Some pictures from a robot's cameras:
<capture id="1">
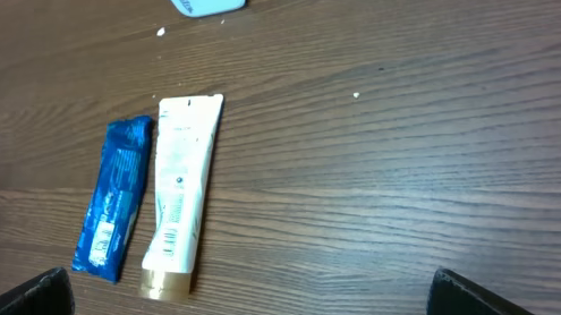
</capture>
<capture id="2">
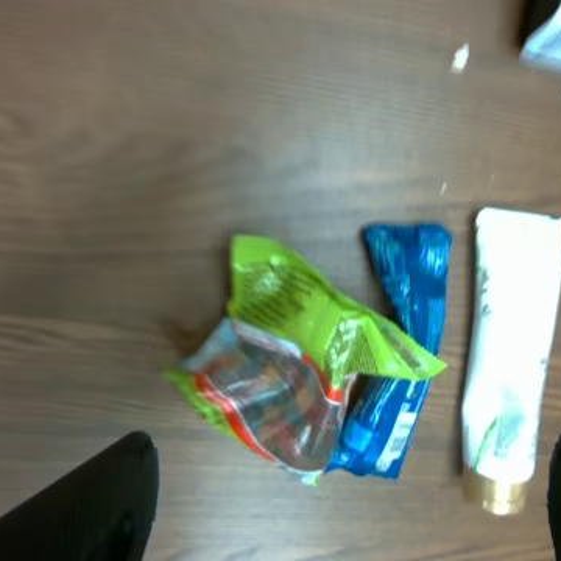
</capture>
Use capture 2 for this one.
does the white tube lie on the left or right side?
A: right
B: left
A
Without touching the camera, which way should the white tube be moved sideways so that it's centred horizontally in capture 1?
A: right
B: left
A
